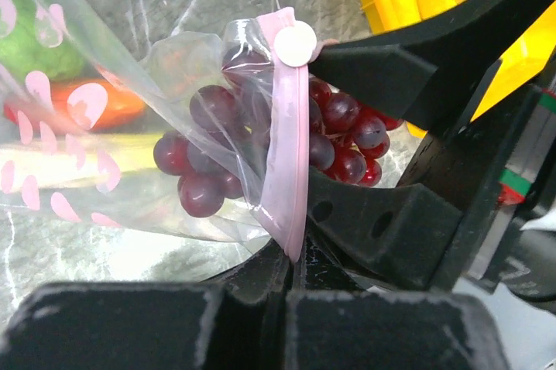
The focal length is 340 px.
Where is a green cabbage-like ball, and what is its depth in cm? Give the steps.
Position in the image: (25, 56)
Endpoints: (9, 70), (52, 21)
Apparent span = √((52 - 9)² + (70 - 21)²) = 65 px
True span ≈ 5.7 cm
Depth = focal length · true span / apparent span = 340 · 5.7 / 65 = 29.8 cm
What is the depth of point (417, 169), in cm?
15.5
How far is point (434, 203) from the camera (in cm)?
7.9
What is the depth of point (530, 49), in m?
0.47
